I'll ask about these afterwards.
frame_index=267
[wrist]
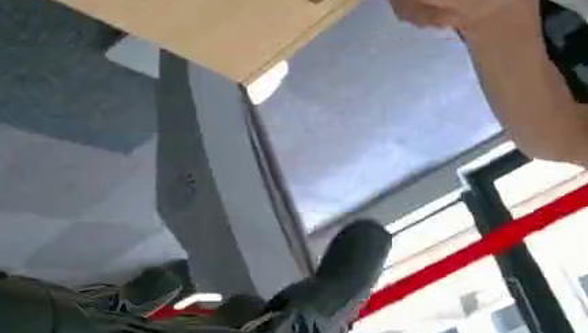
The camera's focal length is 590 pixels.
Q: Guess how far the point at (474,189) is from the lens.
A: around 351 centimeters
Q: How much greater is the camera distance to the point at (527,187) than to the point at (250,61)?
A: around 289 centimeters
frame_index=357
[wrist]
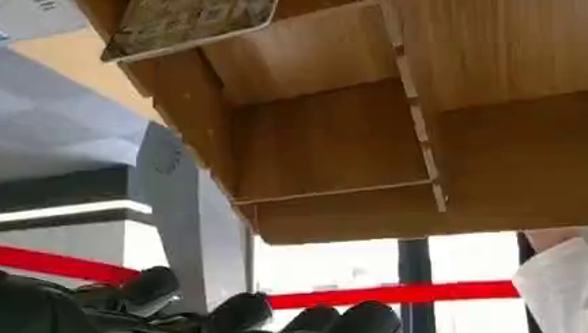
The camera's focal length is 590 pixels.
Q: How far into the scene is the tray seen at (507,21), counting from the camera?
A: around 25 centimeters
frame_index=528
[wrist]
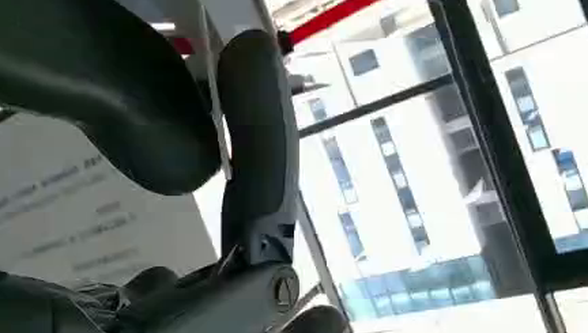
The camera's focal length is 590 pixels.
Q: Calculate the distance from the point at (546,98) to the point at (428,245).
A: around 115 centimeters
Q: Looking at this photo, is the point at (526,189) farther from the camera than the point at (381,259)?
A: no
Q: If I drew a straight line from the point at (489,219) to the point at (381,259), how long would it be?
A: around 75 centimeters
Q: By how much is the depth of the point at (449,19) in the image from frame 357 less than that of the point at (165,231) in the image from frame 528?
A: 288 centimeters
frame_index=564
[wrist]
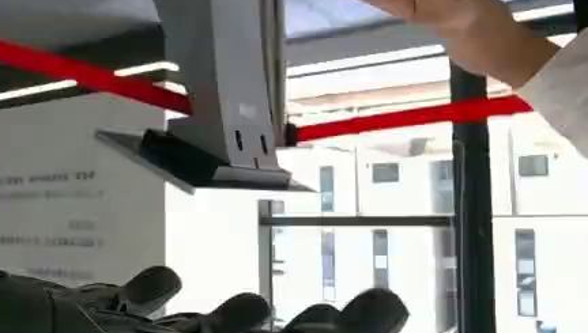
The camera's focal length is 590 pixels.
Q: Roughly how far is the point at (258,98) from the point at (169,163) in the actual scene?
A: around 31 centimeters
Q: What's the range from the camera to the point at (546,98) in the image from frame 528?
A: around 334 centimeters
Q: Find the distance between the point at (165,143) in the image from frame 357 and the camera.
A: around 148 centimeters
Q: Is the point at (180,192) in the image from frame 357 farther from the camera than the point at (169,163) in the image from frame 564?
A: yes
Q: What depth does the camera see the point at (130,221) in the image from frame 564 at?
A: around 307 centimeters
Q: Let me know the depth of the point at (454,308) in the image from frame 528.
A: around 387 centimeters
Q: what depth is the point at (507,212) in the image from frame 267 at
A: around 348 centimeters
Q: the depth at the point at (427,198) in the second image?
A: around 28 centimeters
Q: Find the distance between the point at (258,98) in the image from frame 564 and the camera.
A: around 140 centimeters
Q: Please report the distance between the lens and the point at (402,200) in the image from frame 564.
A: around 373 centimeters
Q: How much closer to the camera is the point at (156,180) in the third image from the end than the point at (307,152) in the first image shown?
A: 124 centimeters
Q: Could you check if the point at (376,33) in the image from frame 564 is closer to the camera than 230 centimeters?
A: no
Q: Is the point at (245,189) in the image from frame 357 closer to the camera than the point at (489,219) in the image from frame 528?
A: yes
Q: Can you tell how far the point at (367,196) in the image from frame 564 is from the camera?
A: around 383 centimeters
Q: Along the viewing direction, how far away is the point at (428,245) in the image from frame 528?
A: around 387 centimeters
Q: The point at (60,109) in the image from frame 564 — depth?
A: around 338 centimeters
